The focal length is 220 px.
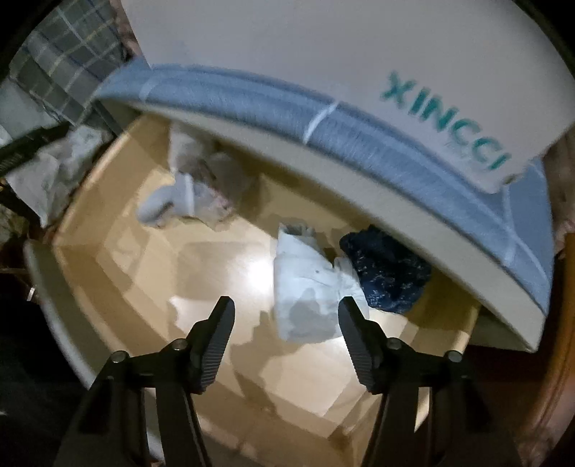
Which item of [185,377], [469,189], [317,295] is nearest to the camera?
[185,377]

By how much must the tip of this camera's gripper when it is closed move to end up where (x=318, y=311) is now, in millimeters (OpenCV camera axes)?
(25, 18, 43)

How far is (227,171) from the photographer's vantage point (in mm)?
204

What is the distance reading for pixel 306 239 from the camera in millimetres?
190

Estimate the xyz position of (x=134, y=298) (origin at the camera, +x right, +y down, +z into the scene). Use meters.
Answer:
(-0.178, 0.063, 0.210)

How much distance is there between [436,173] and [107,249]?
0.341 meters

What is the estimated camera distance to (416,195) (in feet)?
0.283

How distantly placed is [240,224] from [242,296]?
0.075 meters

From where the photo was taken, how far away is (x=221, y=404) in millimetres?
182

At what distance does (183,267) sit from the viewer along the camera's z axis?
220 millimetres

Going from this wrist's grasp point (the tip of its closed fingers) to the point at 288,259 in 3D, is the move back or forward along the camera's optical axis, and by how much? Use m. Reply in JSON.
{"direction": "forward", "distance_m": 0.053}

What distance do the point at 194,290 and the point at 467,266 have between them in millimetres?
231

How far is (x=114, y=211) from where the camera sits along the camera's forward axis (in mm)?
220

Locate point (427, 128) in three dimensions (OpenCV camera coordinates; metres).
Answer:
(0.068, -0.056, 0.080)

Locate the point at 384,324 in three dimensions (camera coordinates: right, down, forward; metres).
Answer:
(0.102, 0.084, 0.204)

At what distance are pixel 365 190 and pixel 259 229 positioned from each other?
0.151 metres

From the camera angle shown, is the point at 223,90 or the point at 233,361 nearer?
the point at 223,90

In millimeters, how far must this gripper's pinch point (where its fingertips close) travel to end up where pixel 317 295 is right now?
52

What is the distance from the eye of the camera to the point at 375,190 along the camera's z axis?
91 mm

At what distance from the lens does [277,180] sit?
24.3 cm

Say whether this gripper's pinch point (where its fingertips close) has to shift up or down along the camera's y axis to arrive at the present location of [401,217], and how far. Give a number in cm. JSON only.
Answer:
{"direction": "up", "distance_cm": 4.9}

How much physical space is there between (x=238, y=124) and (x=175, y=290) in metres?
0.185

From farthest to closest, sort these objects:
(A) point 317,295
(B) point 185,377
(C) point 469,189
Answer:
(A) point 317,295 > (C) point 469,189 > (B) point 185,377

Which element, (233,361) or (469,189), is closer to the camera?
(469,189)

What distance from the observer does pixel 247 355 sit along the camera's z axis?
198 millimetres

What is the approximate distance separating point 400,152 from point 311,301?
12.8 cm
